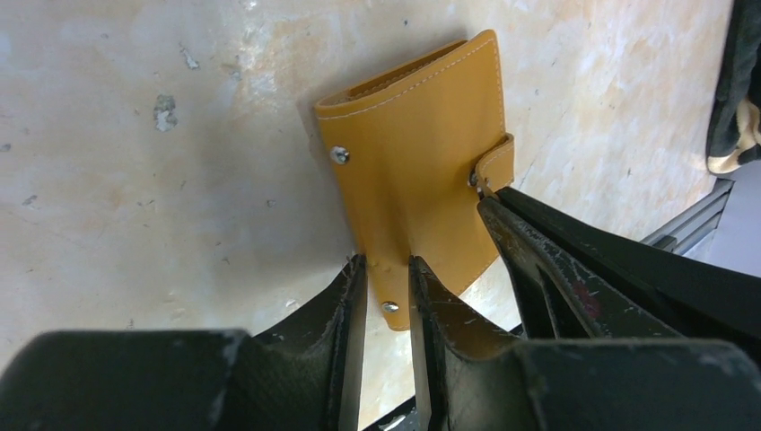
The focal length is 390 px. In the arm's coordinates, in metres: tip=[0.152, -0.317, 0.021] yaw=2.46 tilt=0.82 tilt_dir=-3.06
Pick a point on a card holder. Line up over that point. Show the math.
Card holder: at (418, 153)
Going straight down, the gripper lands at: (384, 264)
Error right in the image ~ 0.009 m
Error up in the image ~ 0.042 m
Image right, in the arm's axes = (cos(yaw), sin(yaw)) = (cos(2.46), sin(2.46)) = (-0.777, 0.630)
Image up, in the arm's axes = (-sin(yaw), cos(yaw)) = (-0.630, -0.777)
Move = error right * image right + error up * image up = 0.009 * (-0.777, 0.630) + 0.042 * (-0.630, -0.777) = (-0.033, -0.027) m
New position = tip + move = (0.152, -0.317) + (-0.033, -0.027) = (0.119, -0.344) m
Length of the move = sqrt((-0.033)**2 + (-0.027)**2) = 0.043 m
Lined up to begin with (within 0.02 m)? 0.043 >= 0.02, so no
